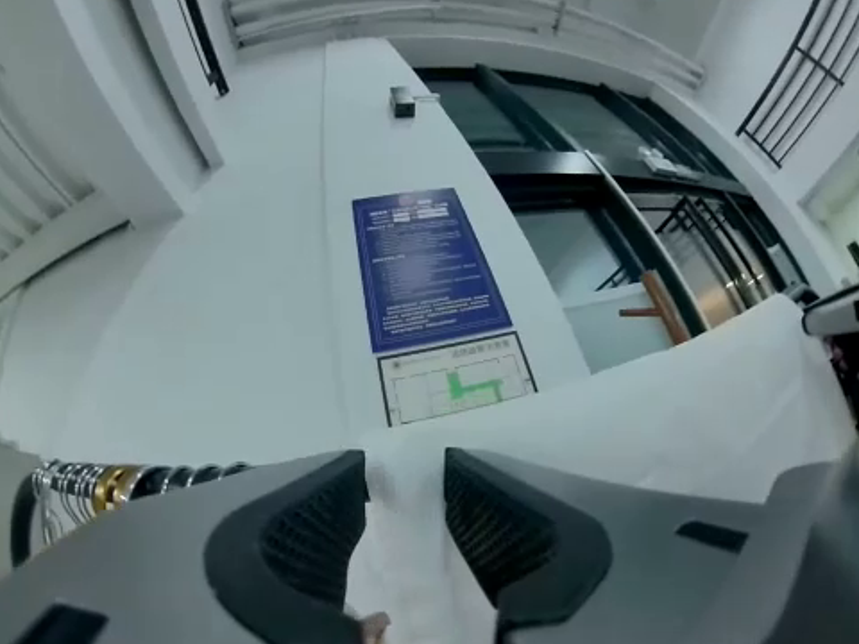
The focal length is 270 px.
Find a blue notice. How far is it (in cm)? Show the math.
Pixel: (430, 283)
Edges: (361, 277), (482, 255)
Apparent size = √((482 − 361)² + (277 − 255)²) = 123 px
True size ≈ 29.7 cm
Depth = focal length × true size ÷ apparent size = 270 × 29.7 ÷ 123 = 65.2 cm
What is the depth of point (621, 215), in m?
1.20
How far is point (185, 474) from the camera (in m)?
0.12
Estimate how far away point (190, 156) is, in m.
0.79
